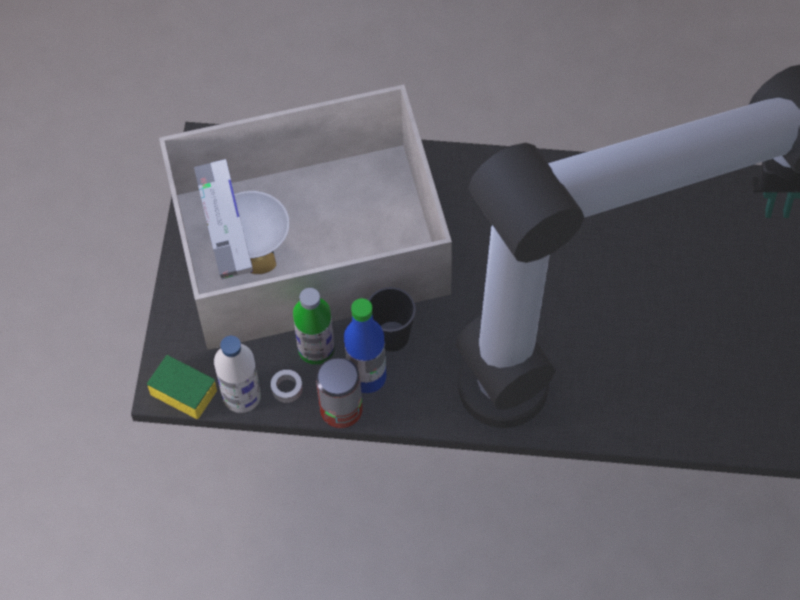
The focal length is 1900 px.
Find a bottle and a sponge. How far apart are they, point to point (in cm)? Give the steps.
Bottle: at (313, 328), depth ≈ 289.7 cm
Sponge: at (182, 386), depth ≈ 294.6 cm
Difference across the image ≈ 22.4 cm
Depth difference = 294.6 - 289.7 = 4.9 cm
Total distance = √(difference across the image² + depth difference²) = √(22.4² + 4.9²) = 22.9 cm
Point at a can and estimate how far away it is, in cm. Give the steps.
Pixel: (339, 392)
Opposite edges: (318, 394), (360, 390)
Size in the image = √((360 - 318)² + (394 - 390)²) = 42 px
Physical size ≈ 6.3 cm
Depth = focal length · physical size / size in the image = 1900 · 6.3 / 42 = 285.0 cm
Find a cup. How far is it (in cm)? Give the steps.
Pixel: (393, 316)
Opposite edges: (385, 288), (406, 343)
Size in the image = √((406 - 385)² + (343 - 288)²) = 59 px
Physical size ≈ 9.3 cm
Depth = focal length · physical size / size in the image = 1900 · 9.3 / 59 = 299.5 cm
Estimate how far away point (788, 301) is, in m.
3.040
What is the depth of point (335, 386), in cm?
285.1
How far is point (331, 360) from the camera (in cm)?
287.2
